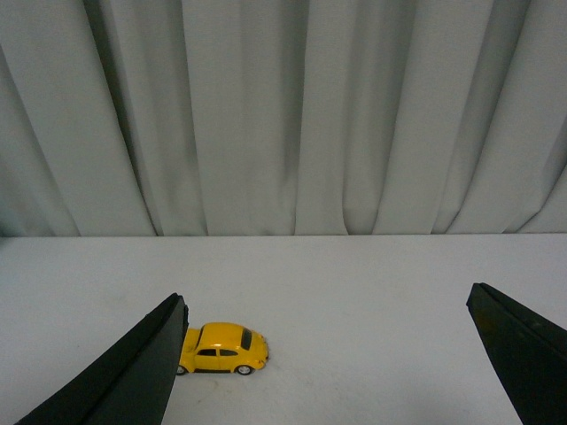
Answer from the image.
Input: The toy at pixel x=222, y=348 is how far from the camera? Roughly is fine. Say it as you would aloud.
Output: thirty-six centimetres
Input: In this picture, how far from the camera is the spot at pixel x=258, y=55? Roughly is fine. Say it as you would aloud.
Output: forty-two centimetres
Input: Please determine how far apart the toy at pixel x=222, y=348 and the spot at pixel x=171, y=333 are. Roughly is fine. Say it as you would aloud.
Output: twenty-nine centimetres
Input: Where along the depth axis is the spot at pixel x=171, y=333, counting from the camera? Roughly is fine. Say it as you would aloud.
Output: nine centimetres
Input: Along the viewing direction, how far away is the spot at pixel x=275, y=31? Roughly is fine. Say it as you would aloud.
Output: forty-one centimetres
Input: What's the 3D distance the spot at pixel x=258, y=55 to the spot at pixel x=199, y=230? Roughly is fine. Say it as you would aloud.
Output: thirty centimetres
